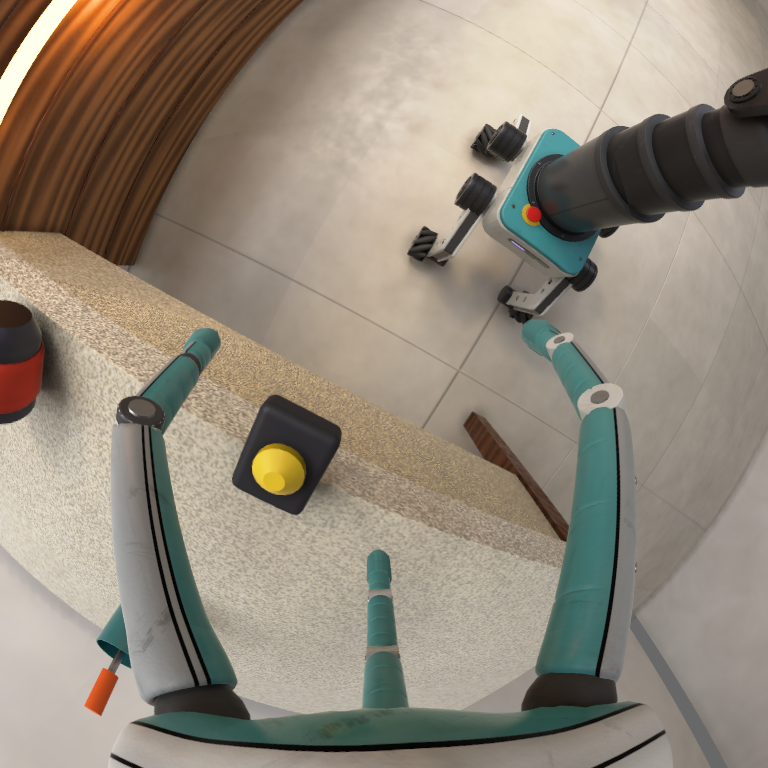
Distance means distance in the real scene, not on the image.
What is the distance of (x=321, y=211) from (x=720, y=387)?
2.064 m

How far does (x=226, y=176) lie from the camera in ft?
2.839

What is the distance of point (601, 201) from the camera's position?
15.64 inches

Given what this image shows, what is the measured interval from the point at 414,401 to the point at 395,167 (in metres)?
0.752

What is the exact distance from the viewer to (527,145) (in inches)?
23.41

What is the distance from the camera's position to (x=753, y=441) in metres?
1.323

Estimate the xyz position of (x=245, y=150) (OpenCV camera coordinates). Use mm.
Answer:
(-442, -745, 843)

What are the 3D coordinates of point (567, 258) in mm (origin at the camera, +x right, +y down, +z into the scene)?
(385, -263, 608)

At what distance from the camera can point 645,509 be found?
1353 millimetres

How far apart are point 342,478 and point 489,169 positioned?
1.036 m

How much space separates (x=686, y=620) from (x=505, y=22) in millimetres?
3501

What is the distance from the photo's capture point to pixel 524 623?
39.0cm

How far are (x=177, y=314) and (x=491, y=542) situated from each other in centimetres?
61.4

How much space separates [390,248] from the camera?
966mm

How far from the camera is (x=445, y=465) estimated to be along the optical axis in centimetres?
57.8

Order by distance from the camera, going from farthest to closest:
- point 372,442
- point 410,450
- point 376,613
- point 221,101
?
1. point 221,101
2. point 410,450
3. point 372,442
4. point 376,613

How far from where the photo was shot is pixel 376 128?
0.848m

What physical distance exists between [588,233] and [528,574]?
0.658m

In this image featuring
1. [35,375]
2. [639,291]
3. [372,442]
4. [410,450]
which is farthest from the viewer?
[639,291]

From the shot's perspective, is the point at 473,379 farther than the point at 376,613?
Yes

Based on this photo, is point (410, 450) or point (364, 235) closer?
point (410, 450)

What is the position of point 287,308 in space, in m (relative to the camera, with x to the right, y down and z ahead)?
(-0.298, -0.233, 1.004)

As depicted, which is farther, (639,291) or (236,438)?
(639,291)
